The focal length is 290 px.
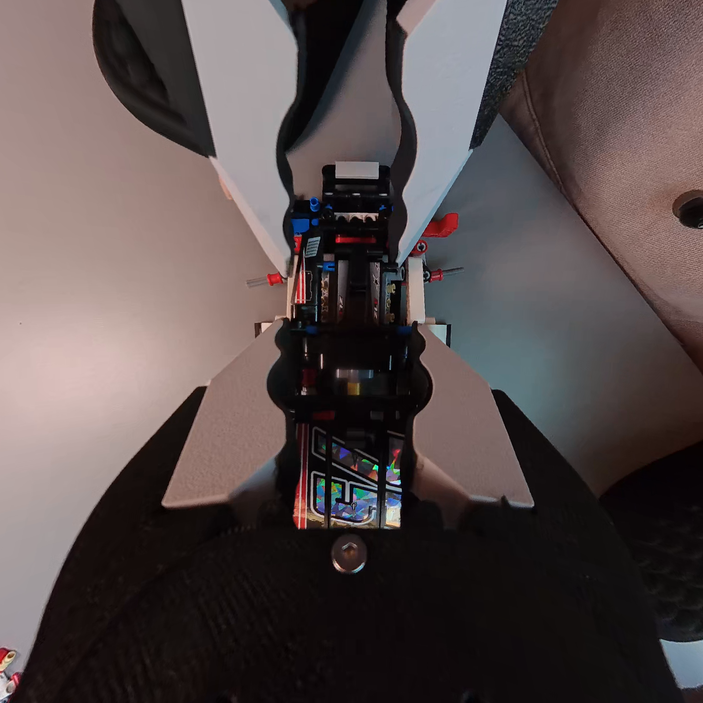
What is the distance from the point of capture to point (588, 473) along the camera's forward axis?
212 mm

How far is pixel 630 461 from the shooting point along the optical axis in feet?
0.69

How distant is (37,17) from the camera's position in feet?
0.57

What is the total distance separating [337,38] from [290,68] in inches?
5.82

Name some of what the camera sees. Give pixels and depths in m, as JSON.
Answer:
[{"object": "grey table", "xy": [114, 361], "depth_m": 0.198}, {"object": "dark button", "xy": [688, 207], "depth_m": 0.138}, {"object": "beige cushion", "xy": [608, 133], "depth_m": 0.150}, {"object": "black Lego car", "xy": [352, 293], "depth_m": 0.149}]

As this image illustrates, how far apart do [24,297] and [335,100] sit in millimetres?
236

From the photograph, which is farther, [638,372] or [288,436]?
[638,372]

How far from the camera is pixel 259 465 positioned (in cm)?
6.8

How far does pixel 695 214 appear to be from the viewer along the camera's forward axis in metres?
0.14

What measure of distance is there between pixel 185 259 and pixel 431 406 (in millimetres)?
186

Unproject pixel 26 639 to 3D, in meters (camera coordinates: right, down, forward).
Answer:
(-0.237, 0.210, 0.215)

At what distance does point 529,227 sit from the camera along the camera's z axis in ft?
0.64

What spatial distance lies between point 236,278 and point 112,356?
98 millimetres

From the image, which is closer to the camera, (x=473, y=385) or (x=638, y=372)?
(x=473, y=385)

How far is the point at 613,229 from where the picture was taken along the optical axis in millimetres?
174

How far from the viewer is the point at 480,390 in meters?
0.09

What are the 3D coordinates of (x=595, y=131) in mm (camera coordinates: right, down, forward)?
(128, -115, 154)

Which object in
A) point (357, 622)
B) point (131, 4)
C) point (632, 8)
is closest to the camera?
point (357, 622)
